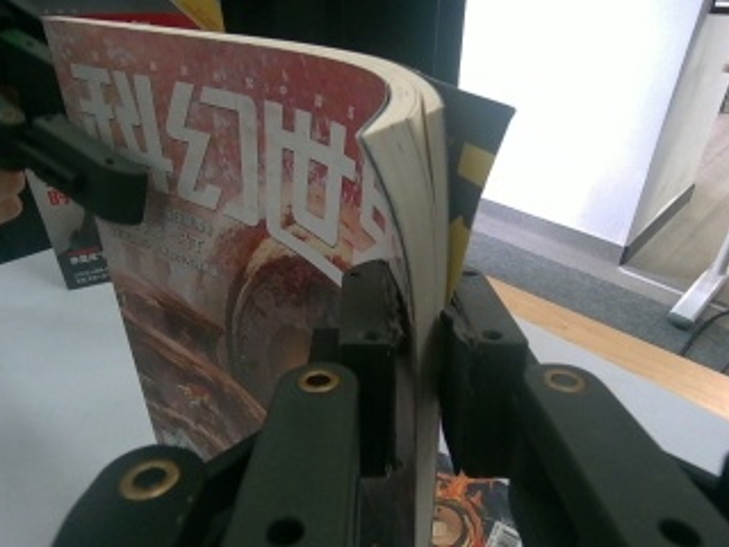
> What distance separates the red cover at (249, 229) from the spot at (648, 167)? (in m)
1.74 metres
> How far is the spot at (675, 288) to the spot at (297, 265)? (in m)
1.82 metres
> Work out how far the spot at (461, 404) is from the spot at (725, 112). (in m)
4.27 metres
> Give the depth of the red cover at (249, 229) relative to the camera. (in m)
0.16 metres
> Which of the spot at (586, 119) and the spot at (461, 404) is the camera farther from?
the spot at (586, 119)
> Tell me by how much the spot at (725, 112) is farther from the camera than the spot at (661, 190). (in m)
1.58 metres
> which one is more distant the spot at (297, 265) or the spot at (675, 288)
the spot at (675, 288)
> Find the depth of the spot at (648, 167). (in m)
1.58 metres
